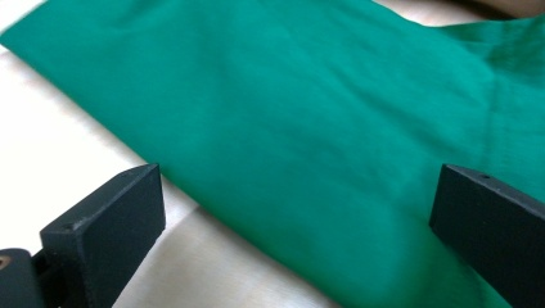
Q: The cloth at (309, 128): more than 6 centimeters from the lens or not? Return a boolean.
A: true
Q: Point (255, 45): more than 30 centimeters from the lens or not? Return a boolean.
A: false
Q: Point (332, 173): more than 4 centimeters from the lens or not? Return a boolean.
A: true
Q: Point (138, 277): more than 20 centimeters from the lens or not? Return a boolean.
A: false
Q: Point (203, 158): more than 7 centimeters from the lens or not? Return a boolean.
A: true
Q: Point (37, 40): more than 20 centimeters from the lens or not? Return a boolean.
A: false
